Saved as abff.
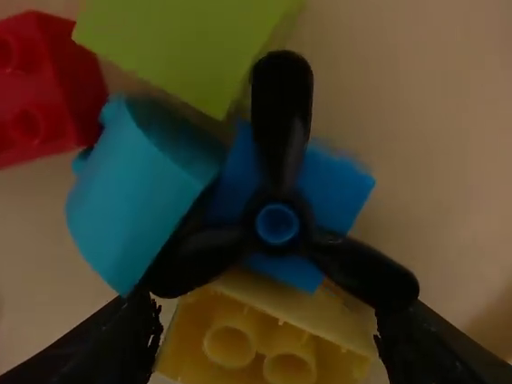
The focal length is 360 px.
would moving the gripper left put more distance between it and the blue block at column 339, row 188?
Yep.
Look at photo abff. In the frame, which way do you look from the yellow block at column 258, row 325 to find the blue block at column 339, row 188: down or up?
Up.
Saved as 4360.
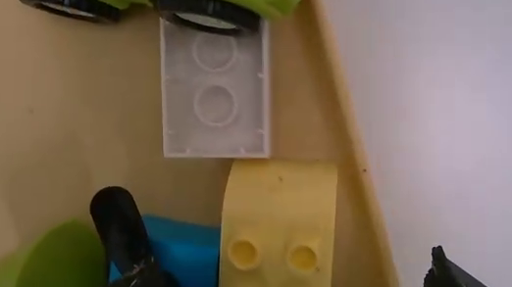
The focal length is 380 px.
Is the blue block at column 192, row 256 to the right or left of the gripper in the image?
Left.
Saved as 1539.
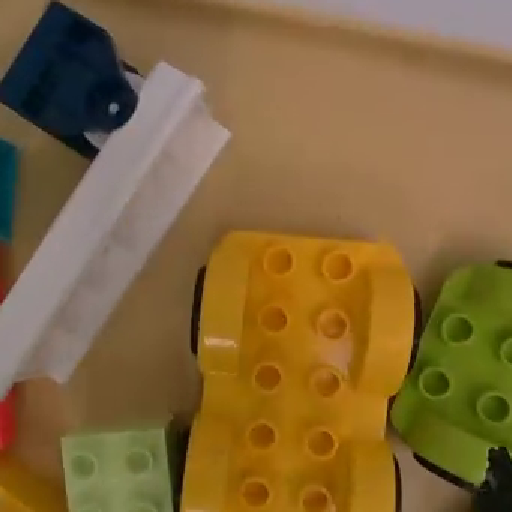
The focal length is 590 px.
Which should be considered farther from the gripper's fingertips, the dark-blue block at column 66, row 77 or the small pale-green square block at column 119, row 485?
The dark-blue block.
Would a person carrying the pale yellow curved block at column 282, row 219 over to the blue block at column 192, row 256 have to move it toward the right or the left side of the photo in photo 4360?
Left.
